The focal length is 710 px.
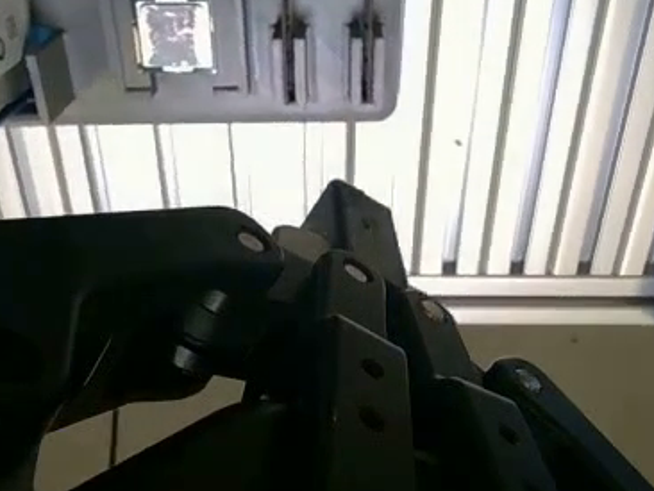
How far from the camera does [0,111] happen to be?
0.993 ft

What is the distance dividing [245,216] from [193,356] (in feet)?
0.085

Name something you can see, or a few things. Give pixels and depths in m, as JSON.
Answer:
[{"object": "small square chip", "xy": [176, 33], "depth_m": 0.323}]

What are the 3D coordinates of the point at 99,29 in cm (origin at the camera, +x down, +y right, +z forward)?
(-10.2, -10.8, 33.2)

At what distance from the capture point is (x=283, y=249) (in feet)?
0.418

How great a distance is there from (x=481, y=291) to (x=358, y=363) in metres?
0.344

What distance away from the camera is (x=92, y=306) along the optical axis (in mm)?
87

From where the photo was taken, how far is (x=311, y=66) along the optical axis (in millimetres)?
337

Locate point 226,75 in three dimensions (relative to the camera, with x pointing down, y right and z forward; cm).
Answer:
(-8.1, -4.8, 33.8)

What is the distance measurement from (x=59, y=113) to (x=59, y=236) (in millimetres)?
265

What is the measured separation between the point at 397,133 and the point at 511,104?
0.060 m

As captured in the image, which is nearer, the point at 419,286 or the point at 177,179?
the point at 177,179

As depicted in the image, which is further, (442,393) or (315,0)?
(315,0)

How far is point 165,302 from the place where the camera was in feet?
0.332

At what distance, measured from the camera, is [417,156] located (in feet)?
1.234

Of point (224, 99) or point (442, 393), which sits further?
point (224, 99)

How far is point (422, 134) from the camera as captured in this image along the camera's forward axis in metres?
0.370

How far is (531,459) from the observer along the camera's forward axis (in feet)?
0.286
